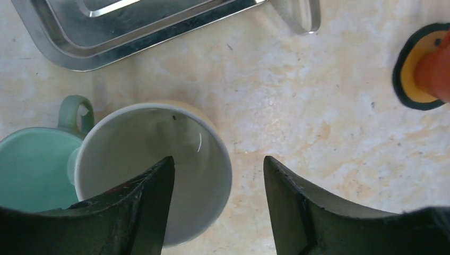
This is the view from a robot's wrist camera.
Seen from the camera, in which direction would pushing the cream-inside mug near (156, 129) sideways first bring it nearer to the teal cup: left or right?
[A] left
[B] right
Answer: [A]
If the left half of the photo were blacked out, could you still see the teal cup?
[A] yes
[B] no
Answer: [B]
Which half, top or bottom, does the cream-inside mug occupy after the frame is given a three-quarter turn anticlockwise?
[A] bottom
[B] top
Answer: [B]
